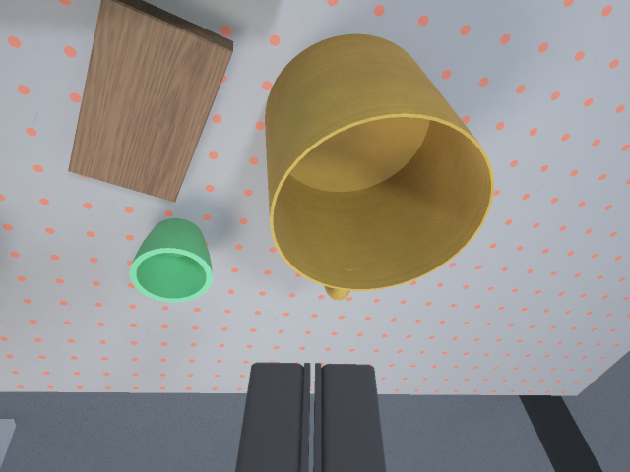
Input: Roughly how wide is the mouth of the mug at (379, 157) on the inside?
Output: 9.1 cm
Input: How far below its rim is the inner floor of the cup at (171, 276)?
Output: 3.1 cm
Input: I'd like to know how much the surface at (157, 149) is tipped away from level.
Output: 0°
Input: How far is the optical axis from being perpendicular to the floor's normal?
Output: 47°
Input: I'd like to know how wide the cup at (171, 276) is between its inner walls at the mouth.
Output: 4.0 cm
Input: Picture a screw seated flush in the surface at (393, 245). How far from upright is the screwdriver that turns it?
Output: 89°
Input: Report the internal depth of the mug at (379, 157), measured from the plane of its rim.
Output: 7.7 cm
